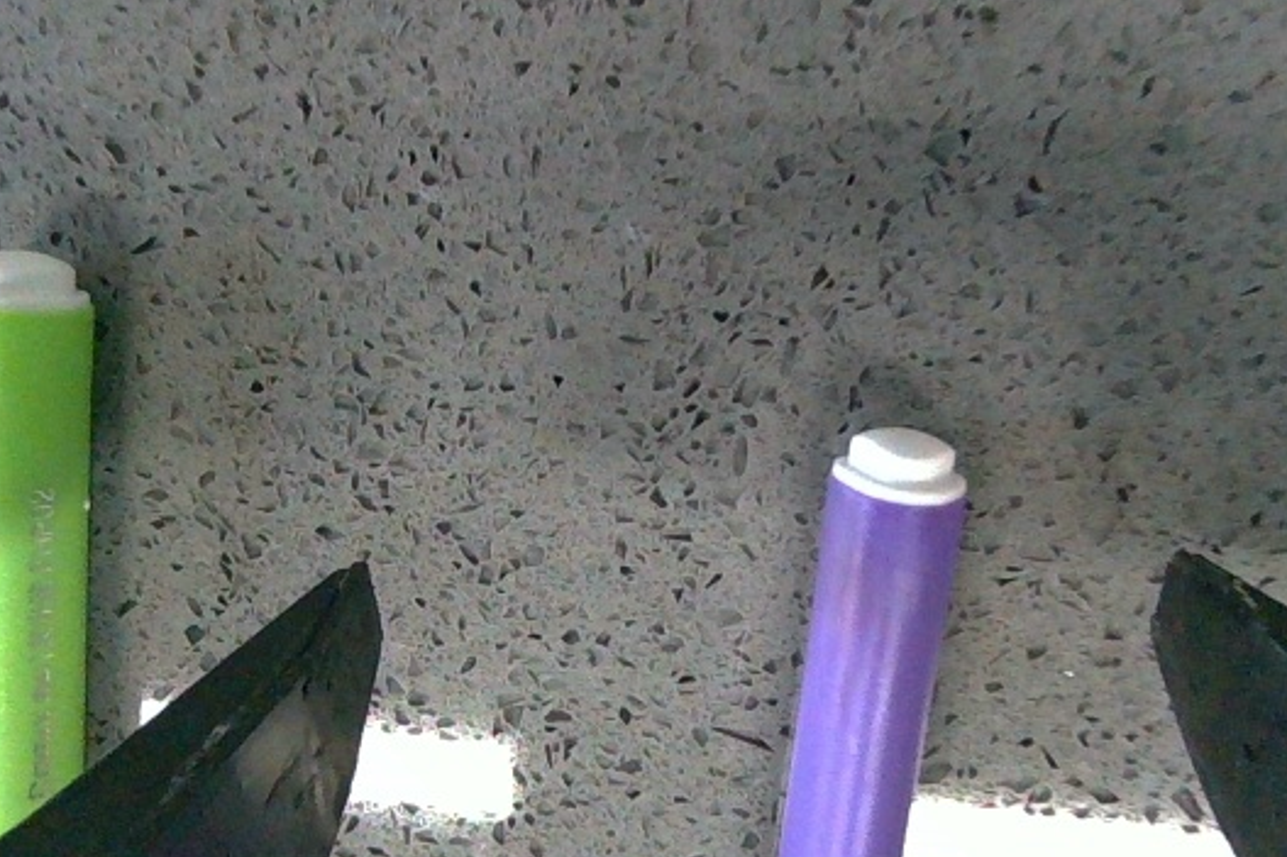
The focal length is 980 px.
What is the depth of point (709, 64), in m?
0.112
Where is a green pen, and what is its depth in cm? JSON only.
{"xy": [18, 574], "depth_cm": 12.7}
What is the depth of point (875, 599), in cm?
10.9
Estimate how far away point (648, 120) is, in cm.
11.4
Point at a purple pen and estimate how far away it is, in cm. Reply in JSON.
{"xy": [868, 723], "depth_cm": 11.3}
